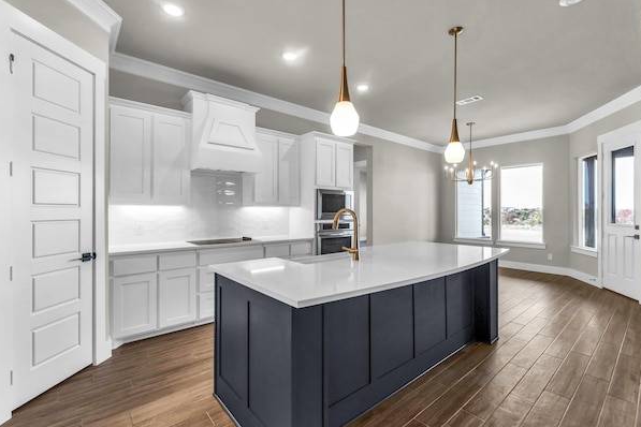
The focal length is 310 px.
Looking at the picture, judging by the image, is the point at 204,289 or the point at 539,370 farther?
the point at 204,289

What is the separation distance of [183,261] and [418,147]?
5.65 metres

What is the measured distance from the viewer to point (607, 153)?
4809mm

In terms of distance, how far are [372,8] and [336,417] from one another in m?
2.91

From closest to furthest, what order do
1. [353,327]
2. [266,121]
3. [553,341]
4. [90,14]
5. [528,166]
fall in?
[353,327], [90,14], [553,341], [266,121], [528,166]

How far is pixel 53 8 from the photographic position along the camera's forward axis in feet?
7.20

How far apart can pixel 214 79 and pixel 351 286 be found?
3.36 m

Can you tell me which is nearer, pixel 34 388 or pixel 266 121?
pixel 34 388

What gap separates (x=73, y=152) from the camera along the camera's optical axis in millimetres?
2379

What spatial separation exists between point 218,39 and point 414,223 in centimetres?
543

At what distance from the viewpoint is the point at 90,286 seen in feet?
8.28

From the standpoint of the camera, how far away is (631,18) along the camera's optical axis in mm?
2576

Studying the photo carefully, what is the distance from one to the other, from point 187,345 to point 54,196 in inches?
65.6

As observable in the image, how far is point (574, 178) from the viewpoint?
18.7 ft

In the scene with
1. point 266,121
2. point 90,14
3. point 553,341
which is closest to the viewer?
point 90,14

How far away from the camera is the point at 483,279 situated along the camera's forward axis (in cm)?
302

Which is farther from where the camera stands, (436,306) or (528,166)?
(528,166)

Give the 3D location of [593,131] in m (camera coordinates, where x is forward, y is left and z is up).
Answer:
(5.14, -4.50, 1.36)

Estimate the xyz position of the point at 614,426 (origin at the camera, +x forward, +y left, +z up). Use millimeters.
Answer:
(1851, -1726, -1249)

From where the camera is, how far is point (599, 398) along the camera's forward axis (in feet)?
6.97

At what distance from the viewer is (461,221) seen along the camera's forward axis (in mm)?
7508

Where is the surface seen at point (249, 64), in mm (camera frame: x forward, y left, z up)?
(3445, 779, 1638)

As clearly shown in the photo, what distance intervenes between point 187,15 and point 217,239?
2404mm
